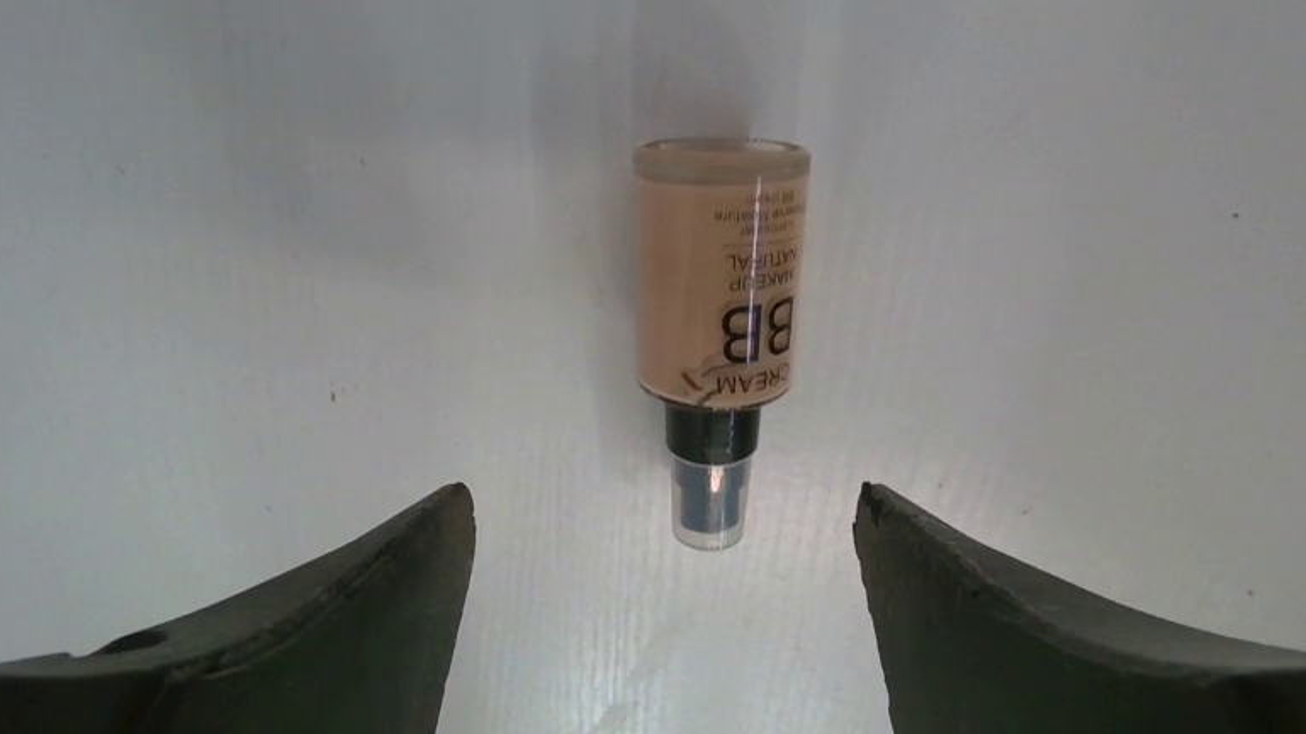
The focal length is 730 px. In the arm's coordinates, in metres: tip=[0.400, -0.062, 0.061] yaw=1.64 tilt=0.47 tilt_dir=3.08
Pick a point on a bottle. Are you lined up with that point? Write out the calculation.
Bottle: pixel (719, 186)
Where the gripper would land: (656, 437)
Offset right in the picture ≈ 0.012 m
Offset up in the picture ≈ 0.060 m
Picture right, in the arm's axes = (cos(yaw), sin(yaw)) = (cos(1.64), sin(1.64)) = (-0.069, 0.998)
Picture up, in the arm's axes = (-sin(yaw), cos(yaw)) = (-0.998, -0.069)
Move = offset right × picture right + offset up × picture up = 0.012 × (-0.069, 0.998) + 0.060 × (-0.998, -0.069) = (-0.061, 0.008) m
Target = tip + move = (0.400, -0.062) + (-0.061, 0.008) = (0.339, -0.054) m
Length of the move = √((-0.061)² + 0.008²) = 0.062 m
Lined up (within 0.02 m)? 0.062 ≥ 0.02, so no
